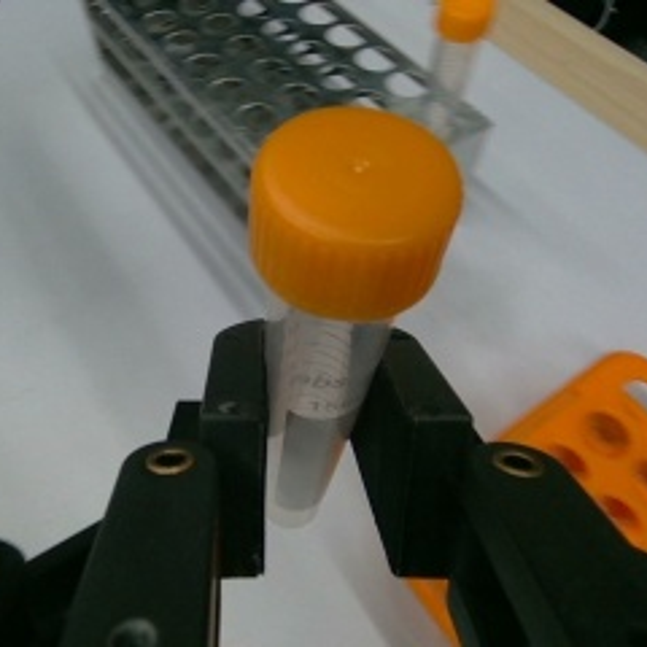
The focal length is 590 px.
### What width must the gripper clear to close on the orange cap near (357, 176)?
roughly 1.9 centimeters

